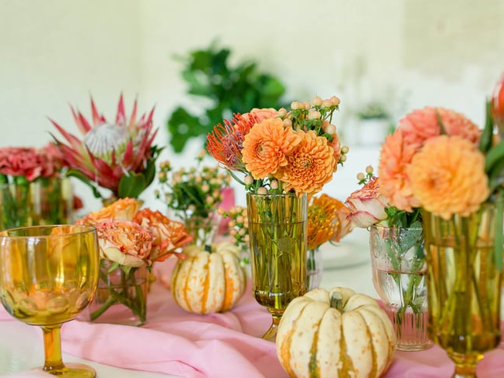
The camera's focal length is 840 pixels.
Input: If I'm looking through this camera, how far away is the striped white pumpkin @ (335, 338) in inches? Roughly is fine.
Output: 29
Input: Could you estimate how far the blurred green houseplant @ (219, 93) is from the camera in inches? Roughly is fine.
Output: 128
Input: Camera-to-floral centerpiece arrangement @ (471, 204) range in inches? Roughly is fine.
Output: 26
